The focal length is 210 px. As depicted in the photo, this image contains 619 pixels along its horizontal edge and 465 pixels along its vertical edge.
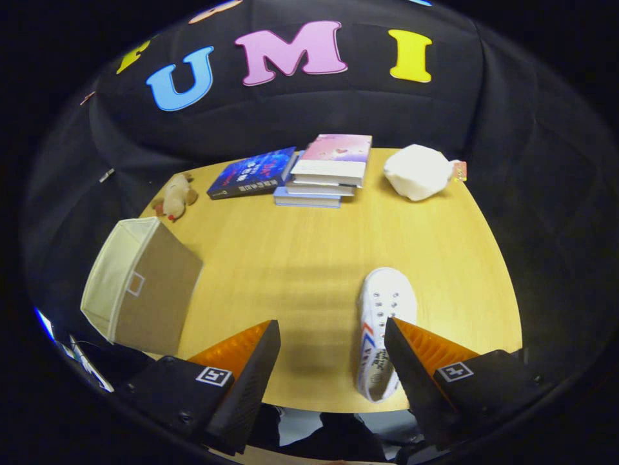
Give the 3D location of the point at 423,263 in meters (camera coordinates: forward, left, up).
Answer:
(0.336, -0.204, -0.063)

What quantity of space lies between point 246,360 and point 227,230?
1.505 ft

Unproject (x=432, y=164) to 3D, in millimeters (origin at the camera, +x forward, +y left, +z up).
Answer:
(381, -262, 174)

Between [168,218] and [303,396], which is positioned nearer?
[303,396]

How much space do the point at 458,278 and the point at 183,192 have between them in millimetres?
806

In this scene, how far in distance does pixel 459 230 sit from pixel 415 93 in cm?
61.3

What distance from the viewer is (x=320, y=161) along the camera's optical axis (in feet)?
1.573

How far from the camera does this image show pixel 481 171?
67.0cm

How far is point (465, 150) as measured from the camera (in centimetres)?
71.6

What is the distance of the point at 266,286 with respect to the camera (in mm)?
375

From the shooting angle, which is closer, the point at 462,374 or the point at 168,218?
the point at 462,374

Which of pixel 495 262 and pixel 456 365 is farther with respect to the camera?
pixel 495 262

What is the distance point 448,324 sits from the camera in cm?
24.7

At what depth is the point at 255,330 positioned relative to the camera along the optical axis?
12.6 centimetres

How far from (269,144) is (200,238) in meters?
0.507

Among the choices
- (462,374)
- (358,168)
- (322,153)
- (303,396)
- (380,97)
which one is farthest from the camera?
(380,97)

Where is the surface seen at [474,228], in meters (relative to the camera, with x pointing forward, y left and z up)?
(0.358, -0.354, 0.015)

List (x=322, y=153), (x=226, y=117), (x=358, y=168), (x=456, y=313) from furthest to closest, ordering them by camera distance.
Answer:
1. (x=226, y=117)
2. (x=322, y=153)
3. (x=358, y=168)
4. (x=456, y=313)

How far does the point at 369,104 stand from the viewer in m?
0.607

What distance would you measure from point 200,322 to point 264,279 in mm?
170

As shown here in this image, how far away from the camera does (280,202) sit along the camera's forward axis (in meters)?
0.528

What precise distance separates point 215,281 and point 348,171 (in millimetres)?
386

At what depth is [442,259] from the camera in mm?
331
